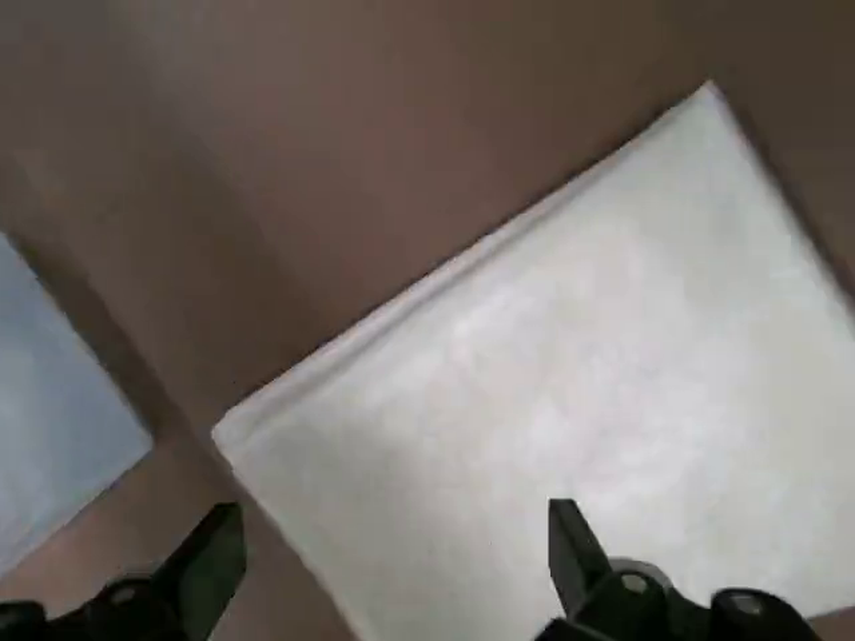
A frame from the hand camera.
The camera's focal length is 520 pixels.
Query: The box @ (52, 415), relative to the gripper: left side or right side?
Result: Left for the box @ (52, 415).
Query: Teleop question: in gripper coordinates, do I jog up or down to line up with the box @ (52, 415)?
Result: Go down.
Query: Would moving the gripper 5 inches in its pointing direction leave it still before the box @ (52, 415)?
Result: yes
